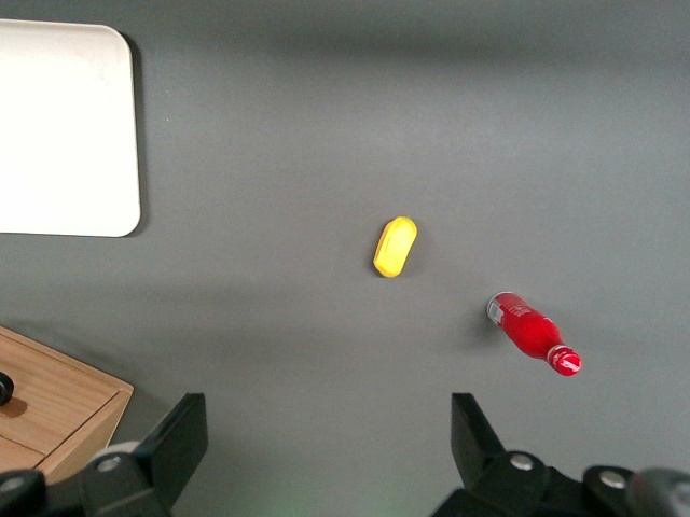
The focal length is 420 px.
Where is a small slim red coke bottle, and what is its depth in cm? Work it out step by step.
Position in the image: (535, 334)
Edge pixels: (520, 349), (549, 320)
Size in pixels = √((549 − 520)² + (349 − 320)²) = 41 px
Actual size ≈ 4.8 cm
Distance = focal length × actual size / size in pixels = 420 × 4.8 / 41 = 49.2 cm
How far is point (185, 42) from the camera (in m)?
0.528
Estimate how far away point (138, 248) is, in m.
0.576
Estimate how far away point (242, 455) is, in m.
0.642
